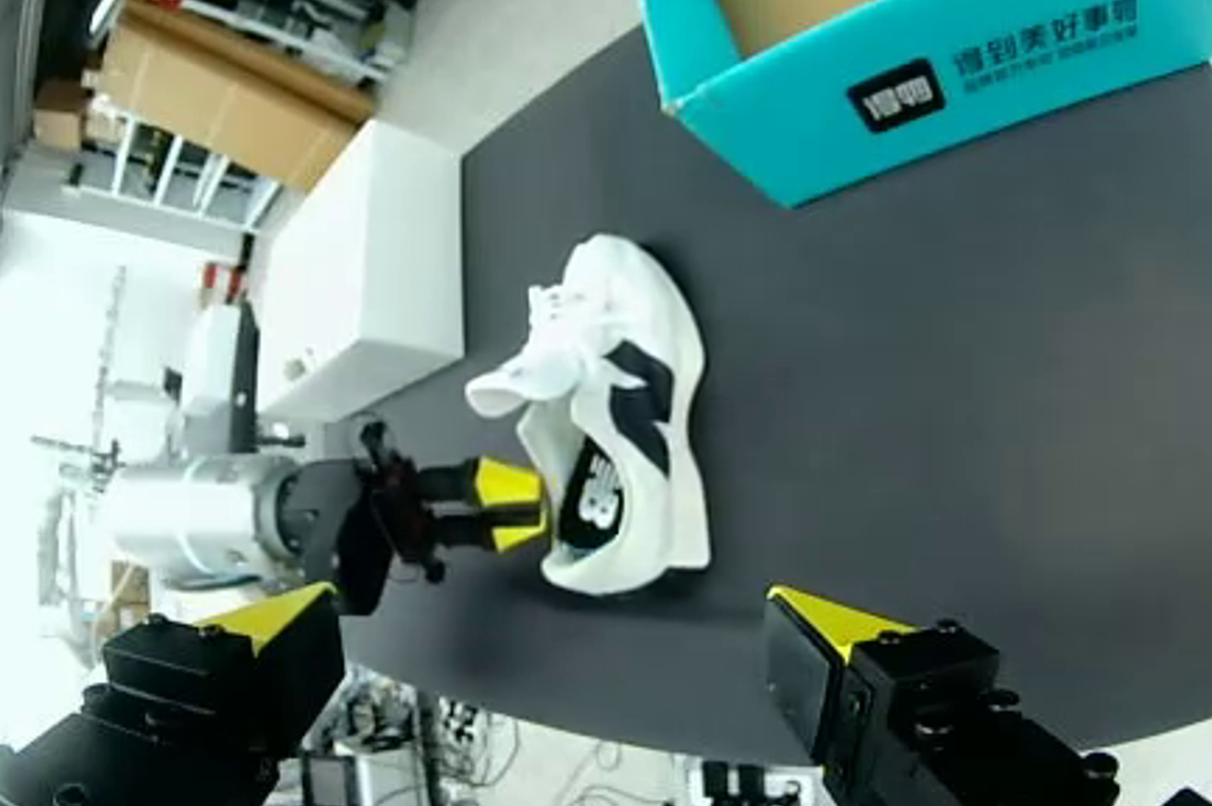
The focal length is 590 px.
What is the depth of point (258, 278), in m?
4.562
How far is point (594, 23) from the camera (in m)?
1.896
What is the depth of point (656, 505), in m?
0.410
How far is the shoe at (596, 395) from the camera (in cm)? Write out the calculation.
Physical span: about 23.0 cm
Edge pixels: (550, 289), (671, 566)
Span in pixels = sqrt((671 - 550)^2 + (566 - 289)^2) = 302 px
Depth = focal length * physical span / span in pixels = 590 * 23.0 / 302 = 44.9 cm
